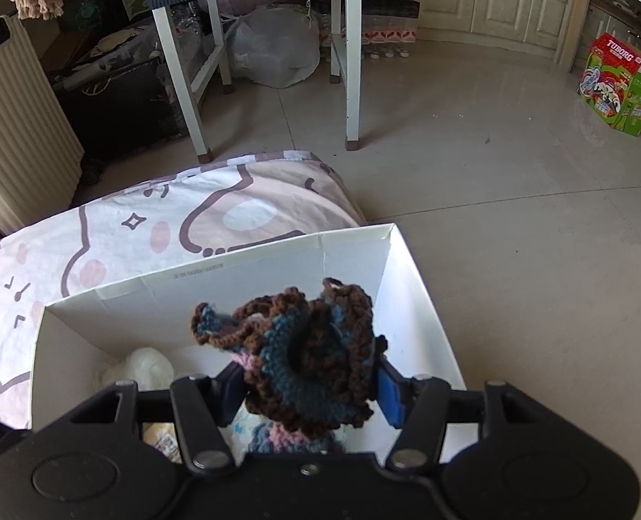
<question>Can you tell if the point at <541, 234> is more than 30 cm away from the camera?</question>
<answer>Yes</answer>
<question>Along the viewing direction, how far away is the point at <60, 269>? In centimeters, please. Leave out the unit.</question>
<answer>35.0</answer>
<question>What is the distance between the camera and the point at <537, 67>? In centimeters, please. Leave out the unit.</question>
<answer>114.5</answer>
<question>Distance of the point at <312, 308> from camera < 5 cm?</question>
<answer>No</answer>
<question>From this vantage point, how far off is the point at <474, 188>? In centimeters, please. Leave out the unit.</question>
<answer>64.7</answer>
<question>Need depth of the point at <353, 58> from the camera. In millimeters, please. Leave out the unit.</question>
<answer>544</answer>
